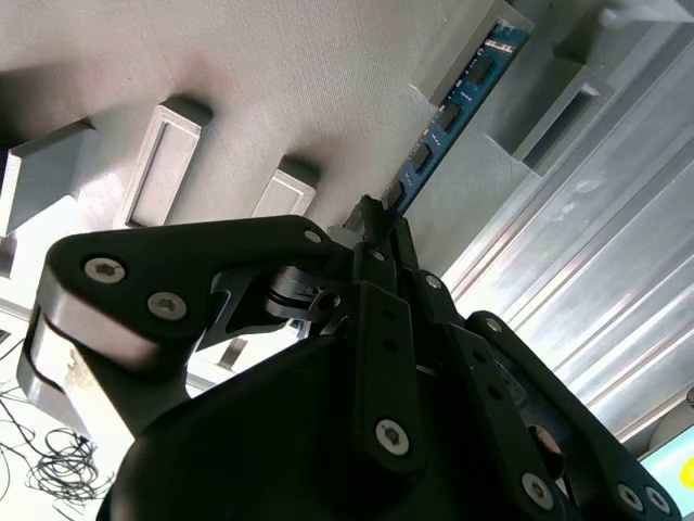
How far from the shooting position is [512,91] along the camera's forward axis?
6.22 inches

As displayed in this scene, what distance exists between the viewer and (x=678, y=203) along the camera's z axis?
189mm

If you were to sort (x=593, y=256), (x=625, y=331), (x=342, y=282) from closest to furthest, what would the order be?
1. (x=342, y=282)
2. (x=593, y=256)
3. (x=625, y=331)

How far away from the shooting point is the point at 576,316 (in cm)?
22.1

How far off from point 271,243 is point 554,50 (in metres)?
0.125

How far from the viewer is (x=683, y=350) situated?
0.231 meters

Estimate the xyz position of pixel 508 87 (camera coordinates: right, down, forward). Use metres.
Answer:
(0.060, -0.063, 0.158)

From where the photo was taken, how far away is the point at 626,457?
0.306 feet

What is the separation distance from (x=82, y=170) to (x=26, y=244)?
2.32 inches

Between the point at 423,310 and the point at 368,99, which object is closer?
the point at 423,310

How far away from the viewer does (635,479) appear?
3.48 inches

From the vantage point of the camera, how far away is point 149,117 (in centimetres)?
16.4

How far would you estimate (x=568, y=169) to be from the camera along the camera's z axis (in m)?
0.181

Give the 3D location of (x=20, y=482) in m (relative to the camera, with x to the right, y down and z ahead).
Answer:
(-1.150, 0.795, 1.502)

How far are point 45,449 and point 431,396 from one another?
178.9 centimetres

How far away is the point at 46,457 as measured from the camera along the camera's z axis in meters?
1.440

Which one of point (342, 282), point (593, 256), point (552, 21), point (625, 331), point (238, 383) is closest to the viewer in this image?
point (238, 383)

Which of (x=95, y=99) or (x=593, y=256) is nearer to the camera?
(x=95, y=99)

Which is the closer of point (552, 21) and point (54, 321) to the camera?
point (54, 321)

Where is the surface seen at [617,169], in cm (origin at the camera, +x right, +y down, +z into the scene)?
(11.6, -3.7, 18.1)

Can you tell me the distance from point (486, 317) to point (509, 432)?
0.169 ft

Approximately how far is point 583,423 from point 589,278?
0.131m

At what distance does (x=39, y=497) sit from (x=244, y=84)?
1.998 meters
